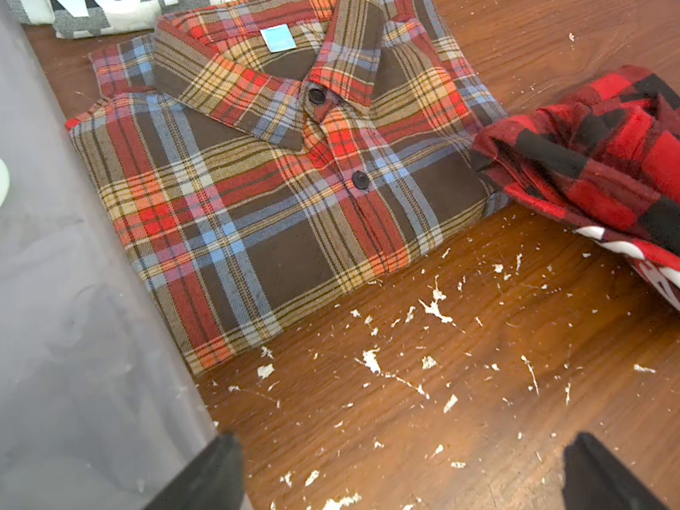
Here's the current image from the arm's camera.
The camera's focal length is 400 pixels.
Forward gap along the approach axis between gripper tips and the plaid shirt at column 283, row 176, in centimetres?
around 19.1 centimetres
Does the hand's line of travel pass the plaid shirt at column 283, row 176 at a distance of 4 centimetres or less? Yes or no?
no
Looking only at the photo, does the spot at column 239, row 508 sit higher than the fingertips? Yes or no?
no
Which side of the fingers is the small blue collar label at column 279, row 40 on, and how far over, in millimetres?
left by 90 millimetres
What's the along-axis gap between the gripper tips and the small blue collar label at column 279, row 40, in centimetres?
around 25.5 centimetres
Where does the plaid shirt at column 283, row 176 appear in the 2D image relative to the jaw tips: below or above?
above
